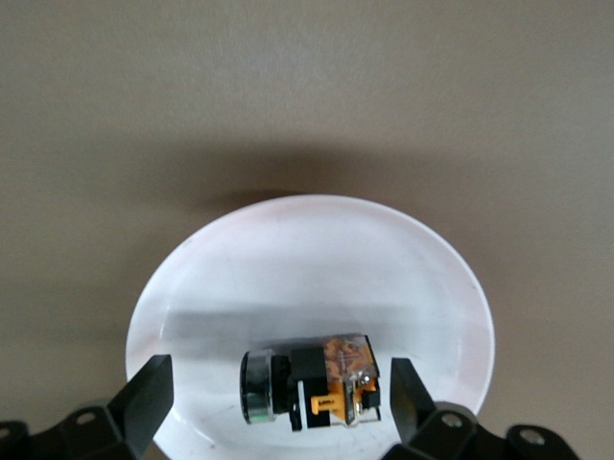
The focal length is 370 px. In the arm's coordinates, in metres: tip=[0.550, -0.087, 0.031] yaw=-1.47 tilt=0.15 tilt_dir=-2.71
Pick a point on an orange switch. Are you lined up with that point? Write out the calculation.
Orange switch: at (312, 389)
Spot straight below the gripper: (285, 325)
Gap right in the image ≈ 0.013 m
Gap up in the image ≈ -0.015 m
Image right, in the arm's axes = (cos(yaw), sin(yaw)) = (cos(-1.47), sin(-1.47)) = (0.101, -0.995)
Image up, in the arm's axes = (-sin(yaw), cos(yaw)) = (0.995, 0.101)
Move = gap right * image right + gap up * image up = 0.013 * (0.101, -0.995) + (-0.015) * (0.995, 0.101) = (-0.014, -0.014) m
Target = tip + move = (0.550, -0.087) + (-0.014, -0.014) = (0.536, -0.101) m
Distance to move = sqrt((-0.014)^2 + (-0.014)^2) = 0.01980 m
Lined up (within 0.02 m)? 0.01980 < 0.02, so yes
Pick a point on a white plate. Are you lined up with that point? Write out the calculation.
White plate: at (317, 249)
Spot straight below the gripper: (285, 325)
Gap right in the image ≈ 0.017 m
Gap up in the image ≈ 0.043 m
Image right, in the arm's axes = (cos(yaw), sin(yaw)) = (cos(-1.47), sin(-1.47)) = (0.101, -0.995)
Image up, in the arm's axes = (-sin(yaw), cos(yaw)) = (0.995, 0.101)
Move = gap right * image right + gap up * image up = 0.017 * (0.101, -0.995) + 0.043 * (0.995, 0.101) = (0.045, -0.013) m
Target = tip + move = (0.550, -0.087) + (0.045, -0.013) = (0.595, -0.100) m
Distance to move = sqrt(0.045^2 + (-0.013)^2) = 0.047 m
Lined up (within 0.02 m)? 0.047 >= 0.02, so no
